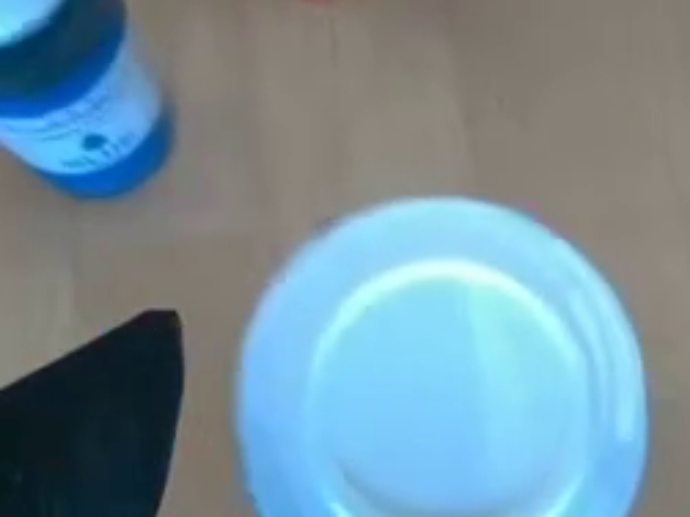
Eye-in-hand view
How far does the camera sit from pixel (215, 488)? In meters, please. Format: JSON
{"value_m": 0.198}
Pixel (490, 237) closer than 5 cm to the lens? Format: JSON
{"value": false}
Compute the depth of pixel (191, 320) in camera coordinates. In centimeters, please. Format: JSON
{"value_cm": 20.4}
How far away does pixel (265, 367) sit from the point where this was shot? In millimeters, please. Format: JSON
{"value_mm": 96}
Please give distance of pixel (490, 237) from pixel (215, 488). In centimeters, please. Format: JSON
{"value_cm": 12.1}
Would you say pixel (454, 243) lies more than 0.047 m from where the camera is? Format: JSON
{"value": true}
